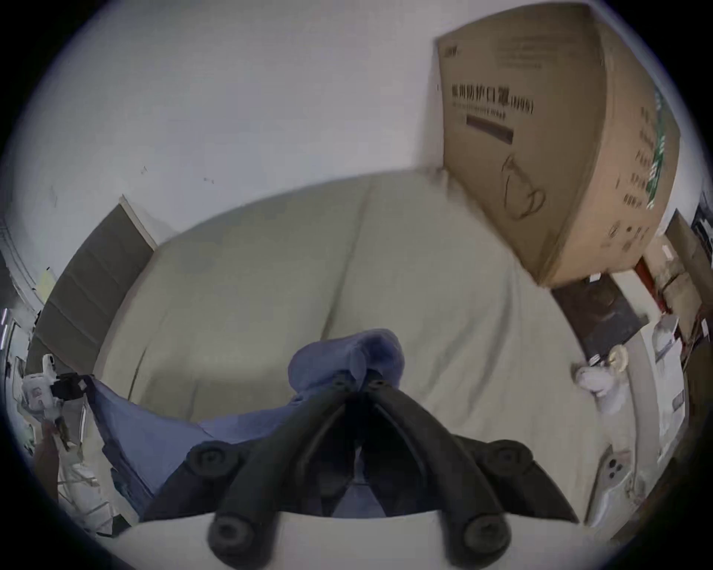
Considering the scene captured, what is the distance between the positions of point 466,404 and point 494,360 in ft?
0.244

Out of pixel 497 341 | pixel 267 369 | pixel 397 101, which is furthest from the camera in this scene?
pixel 397 101

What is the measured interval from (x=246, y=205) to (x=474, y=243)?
2.632ft

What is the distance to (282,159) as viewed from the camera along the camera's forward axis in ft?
2.148

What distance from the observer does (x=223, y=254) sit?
523 millimetres

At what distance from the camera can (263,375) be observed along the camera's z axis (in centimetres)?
28.0

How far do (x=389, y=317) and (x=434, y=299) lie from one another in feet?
0.258

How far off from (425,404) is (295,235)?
45.3 cm

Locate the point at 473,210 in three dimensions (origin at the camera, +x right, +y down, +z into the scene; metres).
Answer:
(0.298, -0.189, 0.461)

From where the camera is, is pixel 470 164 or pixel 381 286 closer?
pixel 381 286

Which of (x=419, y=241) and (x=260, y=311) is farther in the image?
(x=419, y=241)

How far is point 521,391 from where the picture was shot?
201 mm

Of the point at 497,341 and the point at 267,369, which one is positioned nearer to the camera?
the point at 497,341

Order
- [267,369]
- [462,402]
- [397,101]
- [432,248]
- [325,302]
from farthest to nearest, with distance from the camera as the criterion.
[397,101] → [432,248] → [325,302] → [267,369] → [462,402]

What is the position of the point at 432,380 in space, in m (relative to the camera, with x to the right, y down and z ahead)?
(0.098, 0.123, 0.241)

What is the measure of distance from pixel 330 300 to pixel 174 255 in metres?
0.747

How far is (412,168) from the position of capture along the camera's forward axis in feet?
2.245

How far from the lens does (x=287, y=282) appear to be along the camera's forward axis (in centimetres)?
39.6

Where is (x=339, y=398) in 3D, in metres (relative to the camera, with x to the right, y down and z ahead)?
(-0.007, 0.047, 0.080)

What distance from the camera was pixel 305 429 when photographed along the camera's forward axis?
2.34 inches

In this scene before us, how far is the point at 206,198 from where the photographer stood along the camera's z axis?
2.380ft

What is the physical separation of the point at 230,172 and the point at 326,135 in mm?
407

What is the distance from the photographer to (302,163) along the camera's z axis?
0.673 meters
